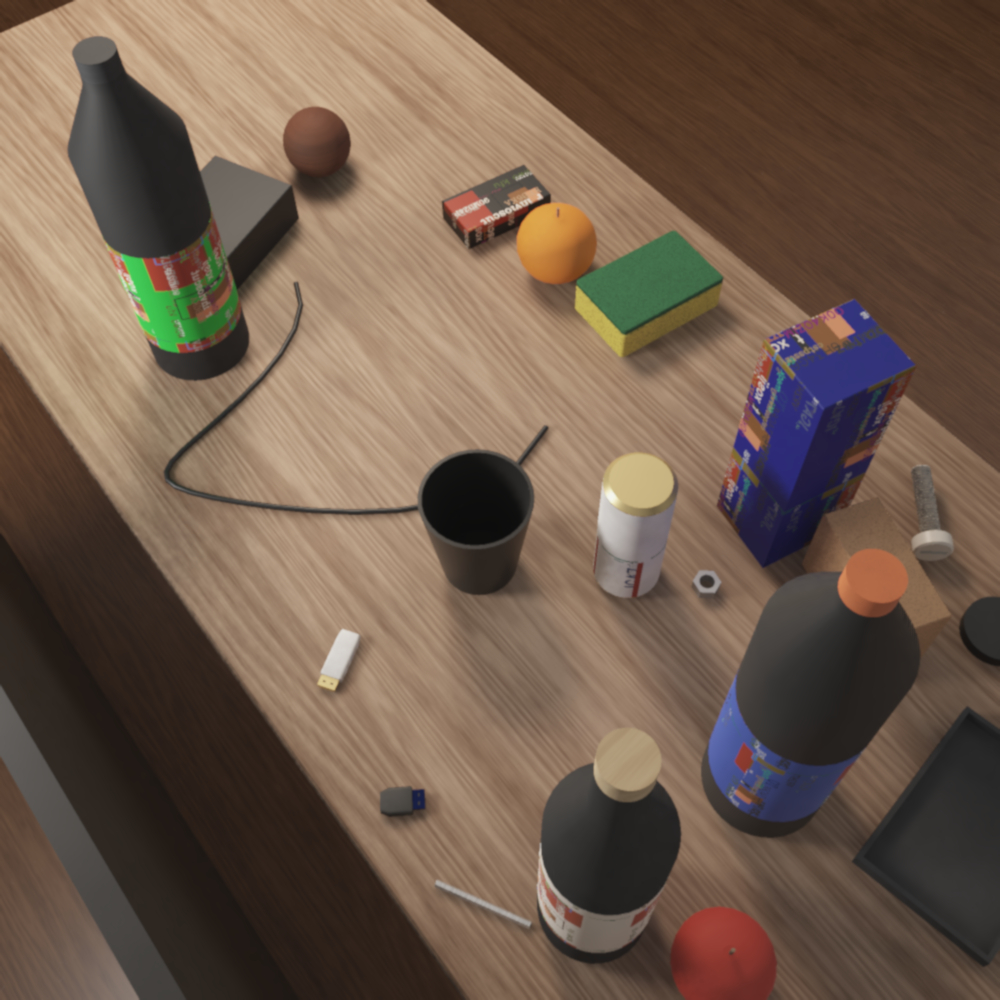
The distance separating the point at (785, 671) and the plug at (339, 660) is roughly 0.379 m.
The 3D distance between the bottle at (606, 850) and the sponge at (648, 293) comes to 0.573 m.
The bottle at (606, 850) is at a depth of 0.583 m.
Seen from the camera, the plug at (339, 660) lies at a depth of 0.873 m.
